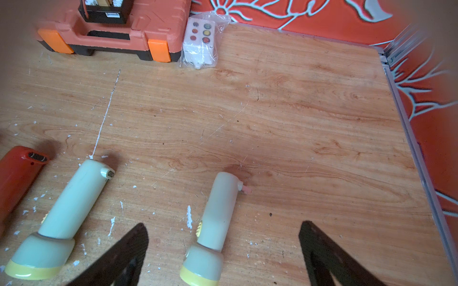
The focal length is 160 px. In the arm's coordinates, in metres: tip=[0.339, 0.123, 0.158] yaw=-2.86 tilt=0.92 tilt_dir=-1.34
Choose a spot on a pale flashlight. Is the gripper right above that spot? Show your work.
Pale flashlight: pixel (218, 210)
Spot straight below the gripper: (218, 226)
Gap right in the image ≈ 0.000 m
Gap up in the image ≈ 0.018 m
Image right, in the arm's axes = (cos(yaw), sin(yaw)) = (cos(-2.86), sin(-2.86)) = (-0.961, -0.278)
Image up, in the arm's axes = (-sin(yaw), cos(yaw)) = (0.278, -0.961)
Move = gap right × image right + gap up × image up = 0.000 × (-0.961, -0.278) + 0.018 × (0.278, -0.961) = (0.005, -0.017) m
New position = tip + move = (0.339, 0.123) + (0.005, -0.017) = (0.344, 0.106) m
Length of the move = √(0.005² + (-0.017)²) = 0.018 m
Lined up (within 0.02 m)? 0.018 < 0.02, so yes
